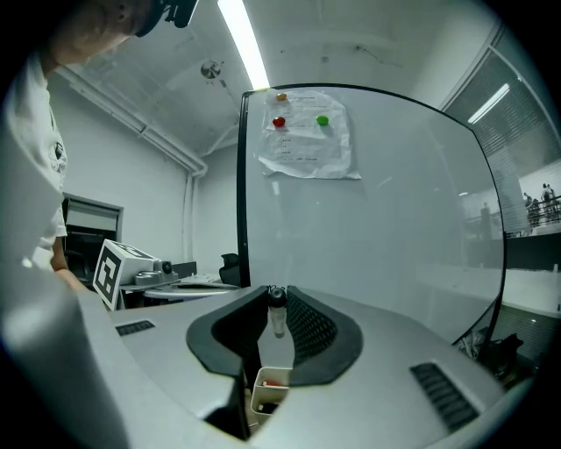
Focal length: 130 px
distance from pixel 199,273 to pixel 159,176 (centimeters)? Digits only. 187.1
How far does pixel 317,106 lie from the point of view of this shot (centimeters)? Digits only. 27.3
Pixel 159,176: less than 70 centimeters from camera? no
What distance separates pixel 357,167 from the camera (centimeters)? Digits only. 24.0
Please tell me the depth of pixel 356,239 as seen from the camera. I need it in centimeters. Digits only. 22.6
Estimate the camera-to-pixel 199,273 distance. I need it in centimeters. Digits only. 221.9
